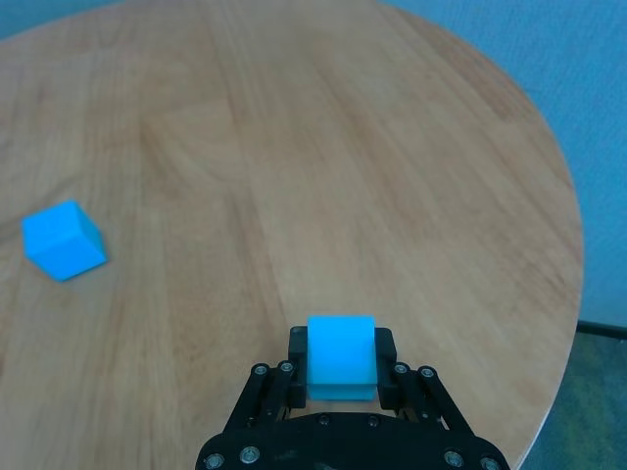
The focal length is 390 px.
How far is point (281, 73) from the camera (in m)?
0.350
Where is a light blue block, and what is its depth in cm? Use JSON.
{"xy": [64, 244], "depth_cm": 21.4}
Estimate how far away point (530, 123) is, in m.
0.288
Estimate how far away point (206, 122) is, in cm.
31.5
